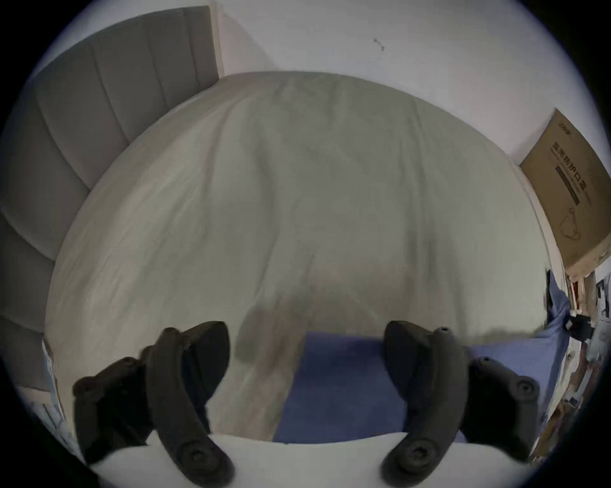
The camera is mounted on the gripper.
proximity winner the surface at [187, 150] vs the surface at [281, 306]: surface at [281, 306]
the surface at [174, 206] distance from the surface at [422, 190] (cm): 27.8
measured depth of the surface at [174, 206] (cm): 15.3
